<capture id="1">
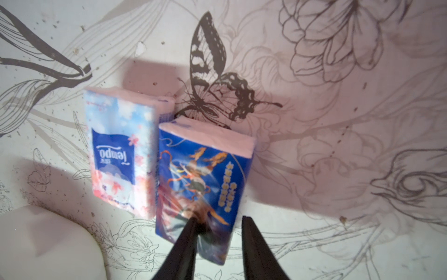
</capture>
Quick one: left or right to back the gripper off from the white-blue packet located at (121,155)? right
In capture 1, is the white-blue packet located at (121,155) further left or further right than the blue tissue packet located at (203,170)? left
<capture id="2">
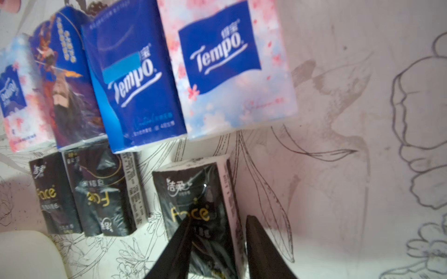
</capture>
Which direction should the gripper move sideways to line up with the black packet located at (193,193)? left
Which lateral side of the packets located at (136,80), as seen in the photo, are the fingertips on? right
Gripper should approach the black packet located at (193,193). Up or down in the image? up
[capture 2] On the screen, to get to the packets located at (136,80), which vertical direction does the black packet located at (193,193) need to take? up
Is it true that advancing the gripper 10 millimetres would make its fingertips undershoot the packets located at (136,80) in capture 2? Yep.
